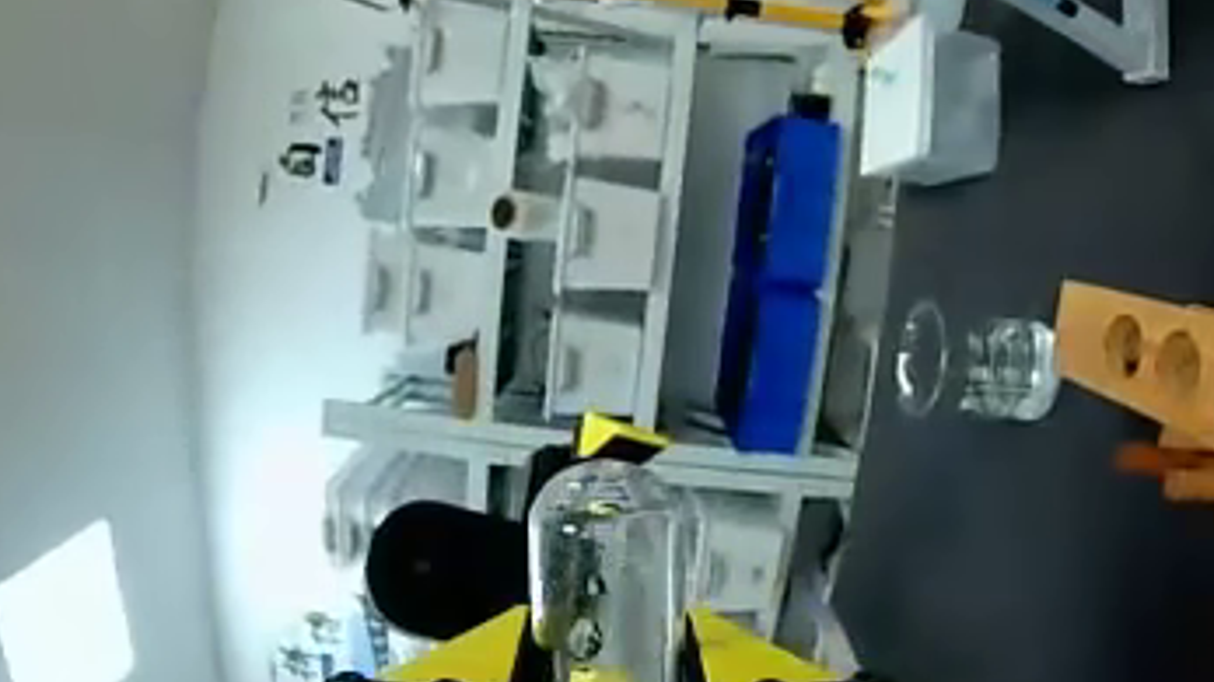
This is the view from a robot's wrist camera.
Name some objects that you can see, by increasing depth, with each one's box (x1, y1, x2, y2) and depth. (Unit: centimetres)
clear glass beaker: [892, 297, 1060, 423]; 36.4 cm
white box: [861, 14, 1001, 185]; 45.0 cm
blue plastic bin: [735, 115, 843, 290]; 168.9 cm
white storage bin: [563, 49, 672, 161]; 173.4 cm
white storage bin: [416, 3, 511, 108]; 173.6 cm
white storage bin: [560, 178, 661, 290]; 173.8 cm
blue plastic bin: [717, 280, 822, 455]; 176.4 cm
white storage bin: [409, 122, 511, 227]; 183.8 cm
white storage bin: [696, 493, 791, 612]; 184.8 cm
white storage bin: [546, 308, 644, 416]; 189.9 cm
white storage bin: [364, 231, 486, 350]; 193.9 cm
white storage bin: [322, 448, 469, 567]; 203.2 cm

